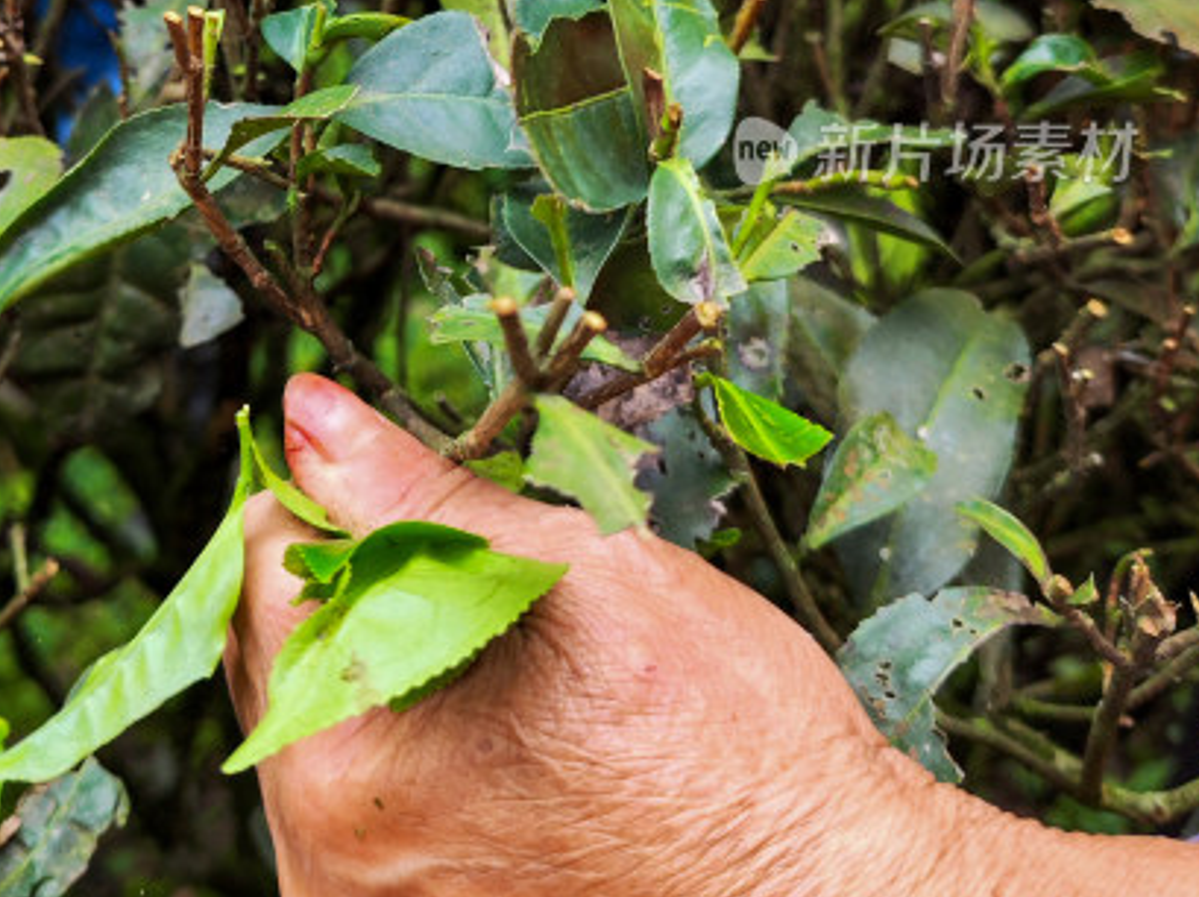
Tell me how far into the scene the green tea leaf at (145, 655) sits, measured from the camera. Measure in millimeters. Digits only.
454
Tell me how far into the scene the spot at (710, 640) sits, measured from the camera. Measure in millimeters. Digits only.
484
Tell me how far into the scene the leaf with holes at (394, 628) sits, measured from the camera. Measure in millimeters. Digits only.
433
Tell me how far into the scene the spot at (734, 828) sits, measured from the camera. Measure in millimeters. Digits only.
474
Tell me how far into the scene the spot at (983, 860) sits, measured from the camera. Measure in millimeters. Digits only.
490
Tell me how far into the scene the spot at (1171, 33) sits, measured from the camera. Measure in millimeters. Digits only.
556
